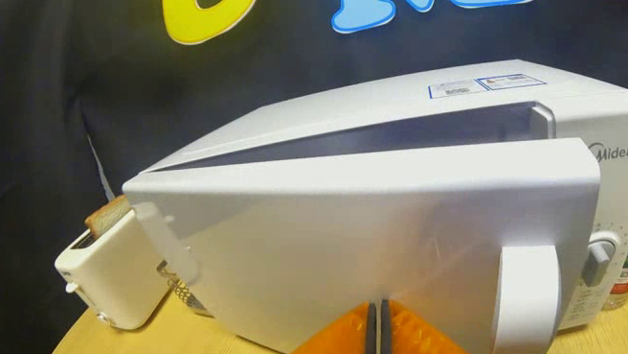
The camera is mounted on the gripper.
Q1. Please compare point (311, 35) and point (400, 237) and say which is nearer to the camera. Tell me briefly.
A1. Point (400, 237) is in front.

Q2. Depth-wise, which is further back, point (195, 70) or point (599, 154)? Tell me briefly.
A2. My answer is point (195, 70).

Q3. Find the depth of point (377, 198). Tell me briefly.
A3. Its depth is about 11.2 centimeters.

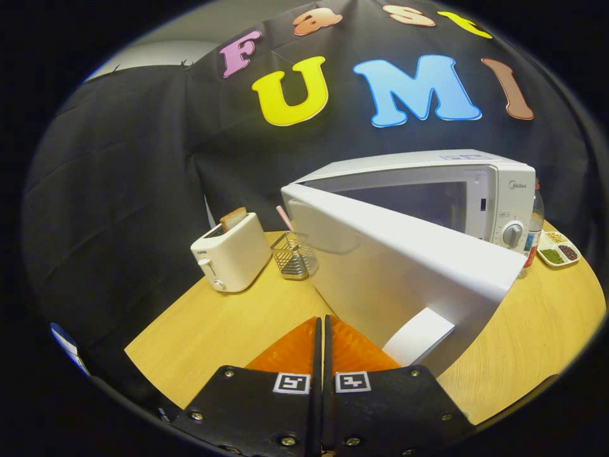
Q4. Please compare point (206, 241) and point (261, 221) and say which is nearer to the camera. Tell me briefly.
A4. Point (206, 241) is in front.

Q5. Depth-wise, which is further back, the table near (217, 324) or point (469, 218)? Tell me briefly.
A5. My answer is the table near (217, 324).

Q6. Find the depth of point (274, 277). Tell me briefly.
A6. Its depth is about 52.5 centimeters.

